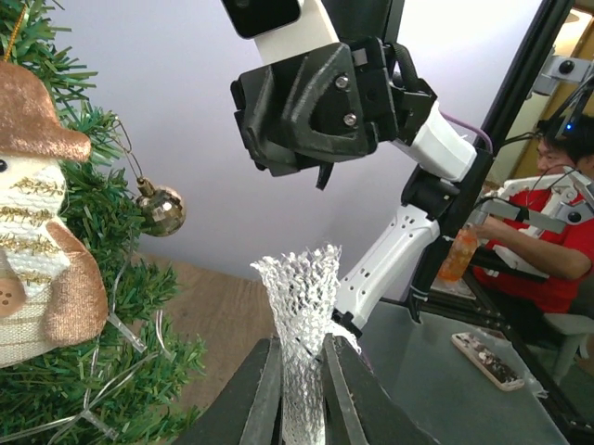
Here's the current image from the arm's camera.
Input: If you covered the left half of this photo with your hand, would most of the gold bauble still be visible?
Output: no
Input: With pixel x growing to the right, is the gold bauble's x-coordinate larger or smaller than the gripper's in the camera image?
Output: smaller
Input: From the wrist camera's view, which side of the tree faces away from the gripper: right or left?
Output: left
